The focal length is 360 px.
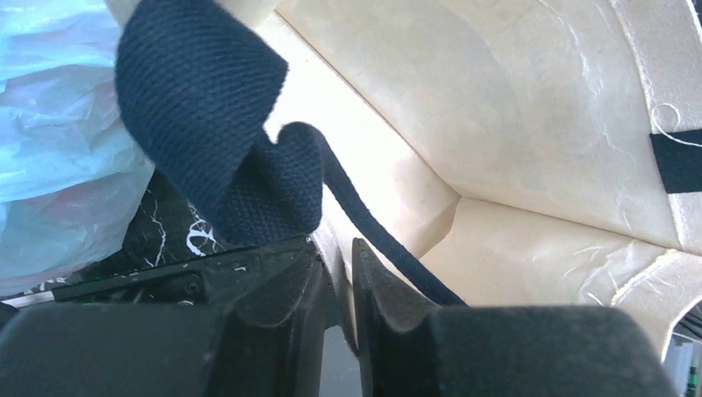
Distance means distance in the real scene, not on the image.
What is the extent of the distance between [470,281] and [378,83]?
0.203m

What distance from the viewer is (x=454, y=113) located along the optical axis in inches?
12.13

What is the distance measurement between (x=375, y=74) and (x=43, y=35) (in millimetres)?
250

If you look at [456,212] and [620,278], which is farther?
[456,212]

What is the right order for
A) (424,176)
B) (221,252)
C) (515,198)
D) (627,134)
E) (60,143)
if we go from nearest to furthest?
1. (60,143)
2. (627,134)
3. (515,198)
4. (221,252)
5. (424,176)

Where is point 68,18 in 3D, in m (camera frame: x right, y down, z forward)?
(-0.119, -0.079, 0.152)

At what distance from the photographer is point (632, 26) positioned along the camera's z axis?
0.170 meters

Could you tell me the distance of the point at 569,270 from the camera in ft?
0.810

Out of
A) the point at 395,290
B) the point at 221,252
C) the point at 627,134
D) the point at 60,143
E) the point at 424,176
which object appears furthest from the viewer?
the point at 424,176

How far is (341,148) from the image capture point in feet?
1.219

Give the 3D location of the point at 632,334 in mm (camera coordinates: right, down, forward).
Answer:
(26, 12, 32)

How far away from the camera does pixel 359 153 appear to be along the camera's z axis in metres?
0.379

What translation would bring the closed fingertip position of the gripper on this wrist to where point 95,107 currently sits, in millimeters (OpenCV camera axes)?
(-113, -61, 14)

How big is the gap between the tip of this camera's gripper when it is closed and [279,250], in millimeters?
241

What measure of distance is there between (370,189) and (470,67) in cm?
17.1

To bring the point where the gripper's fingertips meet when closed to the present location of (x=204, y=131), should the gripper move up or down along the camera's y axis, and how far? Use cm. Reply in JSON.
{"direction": "up", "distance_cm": 3.4}

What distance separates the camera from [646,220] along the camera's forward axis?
0.716 feet

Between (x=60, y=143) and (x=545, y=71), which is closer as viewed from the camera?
(x=60, y=143)

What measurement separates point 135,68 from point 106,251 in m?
0.257

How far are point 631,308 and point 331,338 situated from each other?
0.301 meters

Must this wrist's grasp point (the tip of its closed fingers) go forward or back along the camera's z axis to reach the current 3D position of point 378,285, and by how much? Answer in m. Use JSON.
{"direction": "back", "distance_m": 0.057}

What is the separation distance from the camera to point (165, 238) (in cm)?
34.1

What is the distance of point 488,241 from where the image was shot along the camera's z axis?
0.335 metres

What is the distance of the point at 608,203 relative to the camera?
235 mm

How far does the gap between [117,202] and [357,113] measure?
23.1 centimetres

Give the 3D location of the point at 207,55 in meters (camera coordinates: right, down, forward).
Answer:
(-0.032, -0.035, 0.084)
